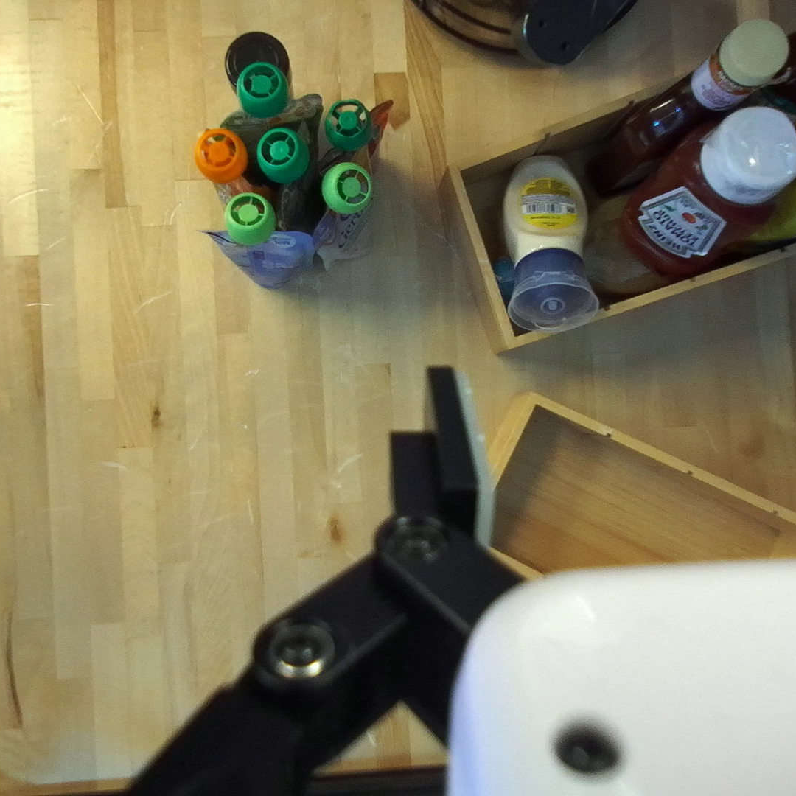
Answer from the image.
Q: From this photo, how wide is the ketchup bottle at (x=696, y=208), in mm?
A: Somewhere near 71 mm.
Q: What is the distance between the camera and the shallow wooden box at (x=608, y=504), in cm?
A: Its depth is about 63.4 cm.
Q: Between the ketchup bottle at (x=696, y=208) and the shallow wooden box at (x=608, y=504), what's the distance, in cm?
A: Straight line: 25.1 cm.
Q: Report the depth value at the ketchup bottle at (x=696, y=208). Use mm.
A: Close to 500 mm.
